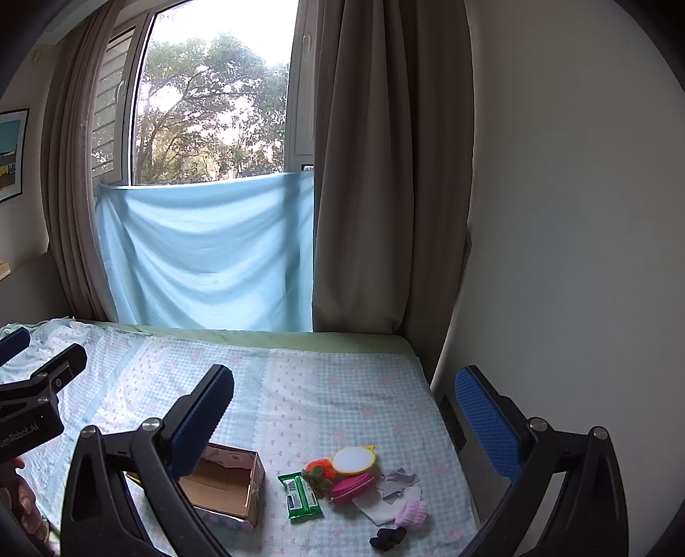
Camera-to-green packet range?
44.1 cm.
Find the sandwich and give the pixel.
No sandwich in view, so I can't say.
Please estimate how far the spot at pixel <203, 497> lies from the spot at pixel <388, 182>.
103.4 cm.
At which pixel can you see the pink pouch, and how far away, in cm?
<353, 486>, 43.8 cm
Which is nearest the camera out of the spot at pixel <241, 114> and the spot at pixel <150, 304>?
The spot at pixel <241, 114>.
